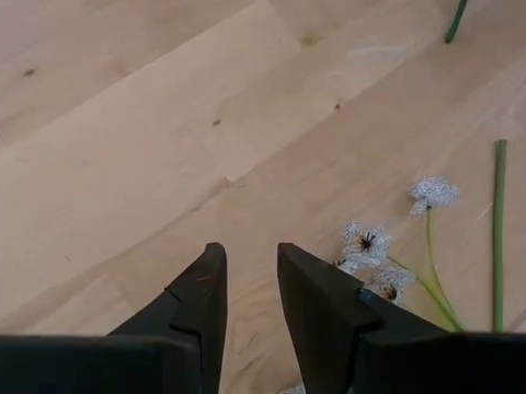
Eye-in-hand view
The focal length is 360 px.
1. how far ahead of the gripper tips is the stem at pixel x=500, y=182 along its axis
14.8 centimeters or so.
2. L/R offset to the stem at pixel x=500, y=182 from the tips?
Probably 19.5 centimeters right.
